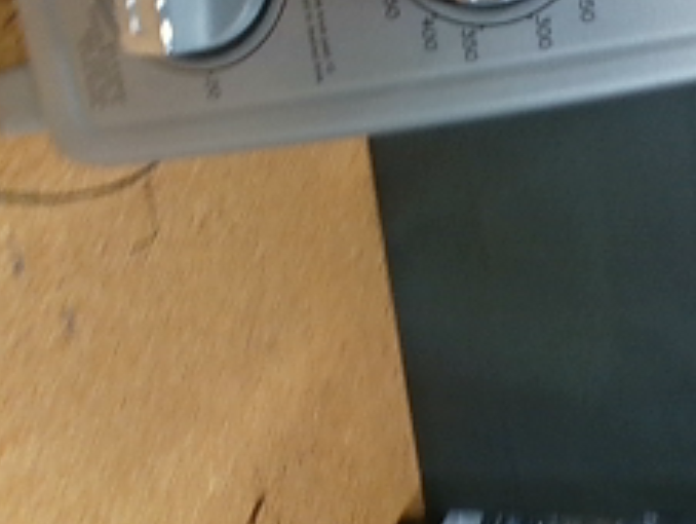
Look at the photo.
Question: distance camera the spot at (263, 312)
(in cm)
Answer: Approx. 45 cm

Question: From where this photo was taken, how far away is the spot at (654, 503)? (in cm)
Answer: Approx. 58 cm

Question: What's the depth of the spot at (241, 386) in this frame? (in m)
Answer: Approx. 0.43 m

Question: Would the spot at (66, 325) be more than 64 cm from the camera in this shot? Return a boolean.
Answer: False

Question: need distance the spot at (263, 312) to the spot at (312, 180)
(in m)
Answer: Approx. 0.09 m

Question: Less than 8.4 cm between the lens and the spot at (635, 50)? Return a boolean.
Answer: False

